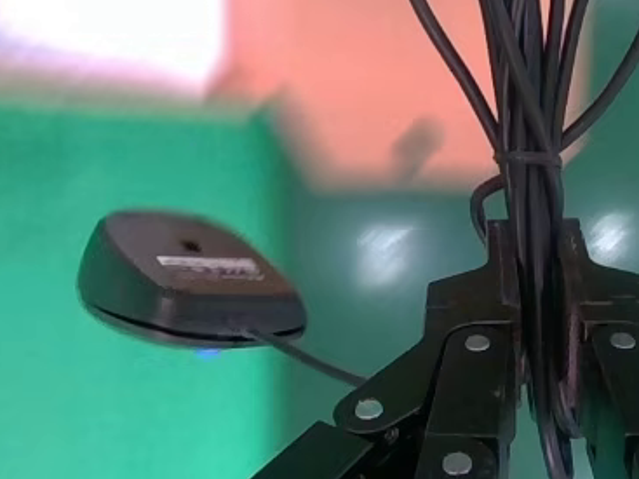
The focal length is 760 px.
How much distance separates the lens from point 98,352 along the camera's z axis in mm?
425

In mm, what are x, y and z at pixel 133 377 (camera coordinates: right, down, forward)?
(-96, 73, 436)

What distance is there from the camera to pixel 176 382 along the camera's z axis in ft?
1.47

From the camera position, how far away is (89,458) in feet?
1.41

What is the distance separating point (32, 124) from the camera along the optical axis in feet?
1.31

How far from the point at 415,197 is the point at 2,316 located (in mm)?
257

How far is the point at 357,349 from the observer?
1.677 ft

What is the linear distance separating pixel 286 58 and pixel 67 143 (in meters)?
0.13

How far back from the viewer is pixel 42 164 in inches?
15.91

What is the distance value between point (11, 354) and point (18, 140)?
4.06 inches

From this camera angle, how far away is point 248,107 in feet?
1.49

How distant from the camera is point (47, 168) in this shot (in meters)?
0.41

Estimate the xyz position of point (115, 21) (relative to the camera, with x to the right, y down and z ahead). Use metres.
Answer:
(-0.100, -0.110, 0.414)

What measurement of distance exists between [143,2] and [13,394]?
0.21 meters

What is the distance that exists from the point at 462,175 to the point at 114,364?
26.5cm

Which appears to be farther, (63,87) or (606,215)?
(606,215)

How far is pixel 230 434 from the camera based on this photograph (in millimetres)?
466

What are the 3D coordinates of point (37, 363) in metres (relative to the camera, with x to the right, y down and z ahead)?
(-0.135, 0.061, 0.412)
